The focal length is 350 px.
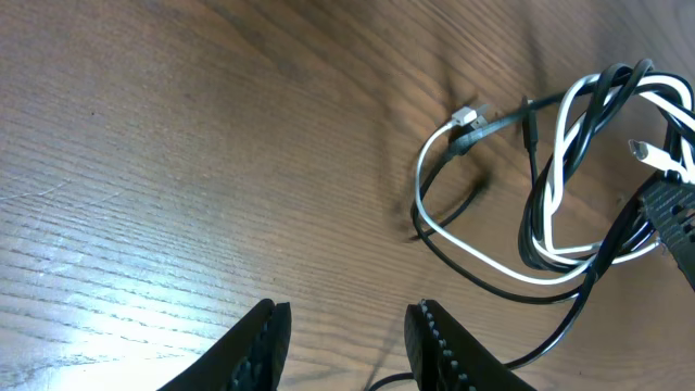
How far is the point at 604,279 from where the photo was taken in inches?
15.85

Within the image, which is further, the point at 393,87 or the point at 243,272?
the point at 393,87

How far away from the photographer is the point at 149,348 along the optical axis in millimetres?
205

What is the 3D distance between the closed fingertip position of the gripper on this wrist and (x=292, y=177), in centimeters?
14.2

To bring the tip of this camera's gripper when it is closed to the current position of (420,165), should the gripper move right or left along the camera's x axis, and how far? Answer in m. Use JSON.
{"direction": "right", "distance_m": 0.054}

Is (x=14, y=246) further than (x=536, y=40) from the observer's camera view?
No

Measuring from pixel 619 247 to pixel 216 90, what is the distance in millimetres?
243

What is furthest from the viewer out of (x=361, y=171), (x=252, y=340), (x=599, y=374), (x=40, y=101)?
(x=599, y=374)

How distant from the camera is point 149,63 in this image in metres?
0.182

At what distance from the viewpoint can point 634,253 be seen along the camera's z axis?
7.88 inches

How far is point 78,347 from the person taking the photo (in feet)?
0.621

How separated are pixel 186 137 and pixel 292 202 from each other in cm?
7.3

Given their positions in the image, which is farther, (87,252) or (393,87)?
(393,87)

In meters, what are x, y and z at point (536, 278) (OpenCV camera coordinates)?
(0.184, 0.081, 0.344)

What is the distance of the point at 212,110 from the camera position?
0.199 meters

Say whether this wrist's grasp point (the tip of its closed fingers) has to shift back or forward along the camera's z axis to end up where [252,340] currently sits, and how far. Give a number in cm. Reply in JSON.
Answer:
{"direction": "back", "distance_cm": 2.2}

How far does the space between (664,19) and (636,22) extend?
4.9 cm

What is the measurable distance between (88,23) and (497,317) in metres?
0.371

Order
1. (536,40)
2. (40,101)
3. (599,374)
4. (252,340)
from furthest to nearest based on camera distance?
(599,374), (536,40), (40,101), (252,340)

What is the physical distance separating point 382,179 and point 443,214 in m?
0.065

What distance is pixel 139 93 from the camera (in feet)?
0.599

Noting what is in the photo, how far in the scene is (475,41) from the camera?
27.0 centimetres

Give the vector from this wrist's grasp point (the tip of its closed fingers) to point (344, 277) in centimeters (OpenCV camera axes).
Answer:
(-0.3, 2.5, 15.8)

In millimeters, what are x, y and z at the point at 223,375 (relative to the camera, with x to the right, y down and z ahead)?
(-22, 30, 59)

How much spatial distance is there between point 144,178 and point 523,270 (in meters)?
0.325

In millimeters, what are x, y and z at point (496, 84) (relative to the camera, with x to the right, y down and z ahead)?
(120, -91, 286)

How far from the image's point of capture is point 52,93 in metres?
0.168
